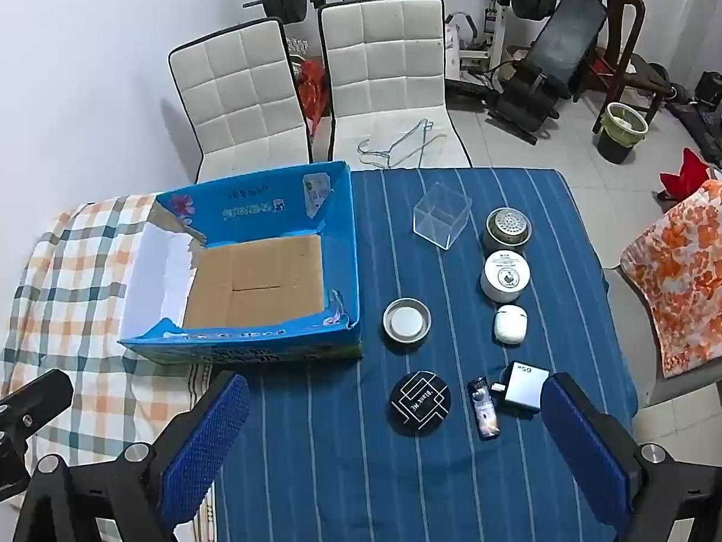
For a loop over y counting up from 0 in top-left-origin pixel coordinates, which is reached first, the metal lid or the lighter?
The metal lid.
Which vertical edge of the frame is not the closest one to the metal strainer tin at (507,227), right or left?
Left.
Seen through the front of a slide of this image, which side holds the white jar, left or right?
Right.
